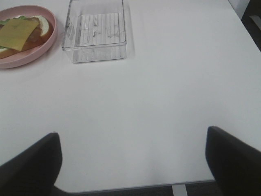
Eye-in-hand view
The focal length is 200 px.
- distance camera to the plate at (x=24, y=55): 18 inches
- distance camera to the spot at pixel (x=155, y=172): 12 inches
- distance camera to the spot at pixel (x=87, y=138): 14 inches
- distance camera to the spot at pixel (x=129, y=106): 15 inches
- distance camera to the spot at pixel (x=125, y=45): 16 inches
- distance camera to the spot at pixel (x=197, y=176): 12 inches
